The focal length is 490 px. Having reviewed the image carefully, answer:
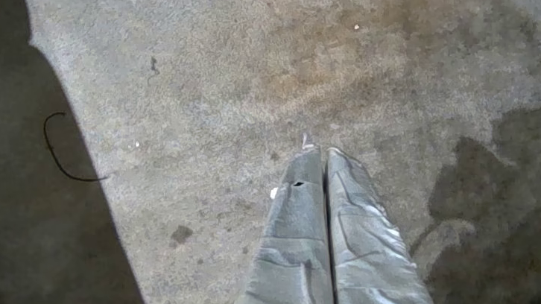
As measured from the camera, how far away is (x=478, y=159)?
51.9 centimetres

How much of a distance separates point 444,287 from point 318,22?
32.1 centimetres

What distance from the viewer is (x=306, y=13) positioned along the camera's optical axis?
0.53m

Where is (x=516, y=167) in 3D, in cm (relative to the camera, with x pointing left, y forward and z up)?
(-26.6, 51.7, -1.7)

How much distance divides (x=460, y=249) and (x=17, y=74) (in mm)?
526

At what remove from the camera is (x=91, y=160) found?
1.774 feet

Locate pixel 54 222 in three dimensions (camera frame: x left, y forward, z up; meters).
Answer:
(0.245, 0.544, -0.080)

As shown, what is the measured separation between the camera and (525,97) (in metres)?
0.52

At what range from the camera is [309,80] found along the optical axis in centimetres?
52.7

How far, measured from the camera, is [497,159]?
0.52 meters

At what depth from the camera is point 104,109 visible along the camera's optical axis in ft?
1.77

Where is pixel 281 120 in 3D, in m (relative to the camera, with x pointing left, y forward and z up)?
(-0.012, 0.530, 0.033)

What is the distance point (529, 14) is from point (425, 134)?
0.536 feet

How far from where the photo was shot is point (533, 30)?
514mm

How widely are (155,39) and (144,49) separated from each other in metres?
0.02

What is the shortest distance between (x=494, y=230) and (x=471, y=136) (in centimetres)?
10.6

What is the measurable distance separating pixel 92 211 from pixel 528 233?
483mm

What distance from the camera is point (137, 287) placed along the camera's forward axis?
541 millimetres
